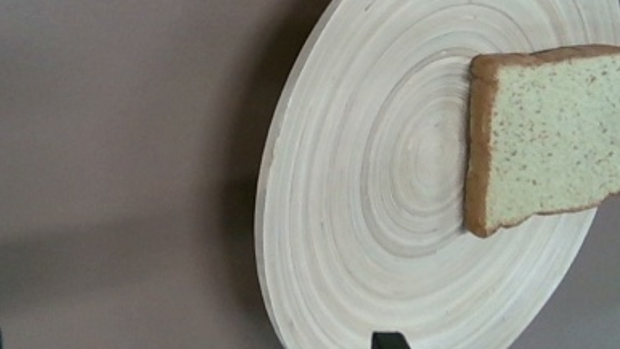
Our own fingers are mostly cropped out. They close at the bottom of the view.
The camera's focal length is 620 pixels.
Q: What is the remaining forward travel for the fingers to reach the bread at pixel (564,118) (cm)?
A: Something like 23 centimetres.
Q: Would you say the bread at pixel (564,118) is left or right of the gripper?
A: Right!
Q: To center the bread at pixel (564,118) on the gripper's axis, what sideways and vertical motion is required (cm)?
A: Move the gripper 22 centimetres right and 4 centimetres up.
